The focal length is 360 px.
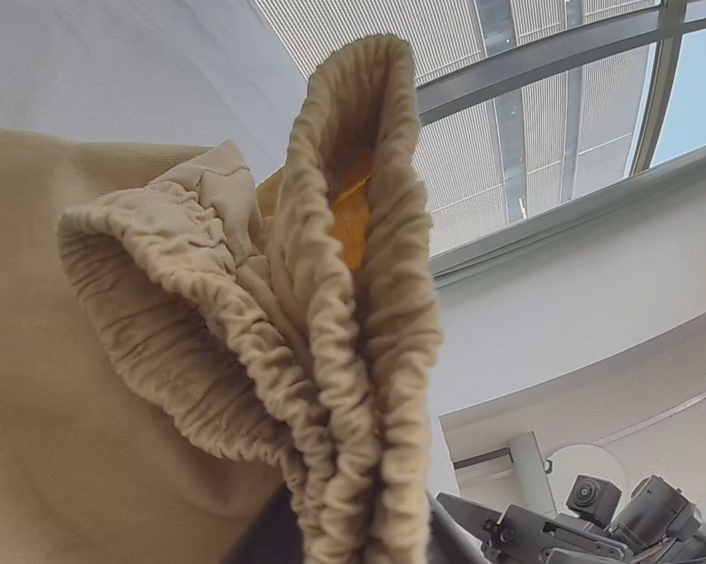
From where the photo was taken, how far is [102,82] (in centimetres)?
21.6

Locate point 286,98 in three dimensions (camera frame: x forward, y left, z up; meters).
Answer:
(0.725, 0.145, 0.406)

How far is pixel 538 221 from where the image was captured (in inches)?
73.17

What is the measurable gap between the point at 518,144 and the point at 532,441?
1.734 m

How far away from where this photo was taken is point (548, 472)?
2.114 m

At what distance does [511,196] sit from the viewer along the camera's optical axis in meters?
1.804

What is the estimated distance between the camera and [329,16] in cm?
100.2

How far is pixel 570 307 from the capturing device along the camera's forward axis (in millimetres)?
1812

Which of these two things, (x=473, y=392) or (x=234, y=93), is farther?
(x=473, y=392)

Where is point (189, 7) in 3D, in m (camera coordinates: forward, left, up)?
(0.398, 0.230, 0.390)

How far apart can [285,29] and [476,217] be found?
1.316 metres

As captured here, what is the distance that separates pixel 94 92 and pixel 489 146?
1.607m

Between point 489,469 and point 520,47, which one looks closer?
point 520,47

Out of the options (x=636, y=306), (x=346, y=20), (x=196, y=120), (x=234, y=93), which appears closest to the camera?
(x=196, y=120)

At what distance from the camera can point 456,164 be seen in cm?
156.4

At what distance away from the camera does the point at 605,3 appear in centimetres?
103.2

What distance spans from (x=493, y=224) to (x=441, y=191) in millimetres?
469

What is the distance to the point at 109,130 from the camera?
216 mm

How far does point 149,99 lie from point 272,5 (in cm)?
96.6

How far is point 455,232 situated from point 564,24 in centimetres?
115.3

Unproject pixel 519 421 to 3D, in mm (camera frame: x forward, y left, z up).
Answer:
(2238, -1145, -956)

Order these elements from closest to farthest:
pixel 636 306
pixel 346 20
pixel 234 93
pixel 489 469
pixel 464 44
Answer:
1. pixel 234 93
2. pixel 346 20
3. pixel 464 44
4. pixel 636 306
5. pixel 489 469
